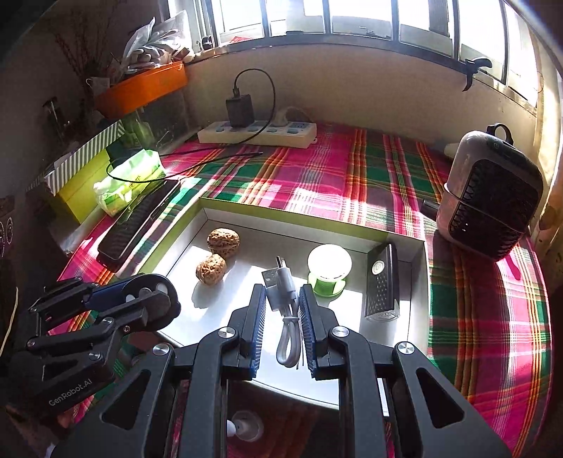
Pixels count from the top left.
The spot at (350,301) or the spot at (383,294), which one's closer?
The spot at (383,294)
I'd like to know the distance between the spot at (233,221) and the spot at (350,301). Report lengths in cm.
15.0 cm
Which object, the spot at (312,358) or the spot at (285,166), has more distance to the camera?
The spot at (285,166)
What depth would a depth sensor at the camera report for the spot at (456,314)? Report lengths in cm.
14.4 cm
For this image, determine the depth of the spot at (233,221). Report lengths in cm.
23.9 cm
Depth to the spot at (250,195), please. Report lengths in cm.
27.9 cm
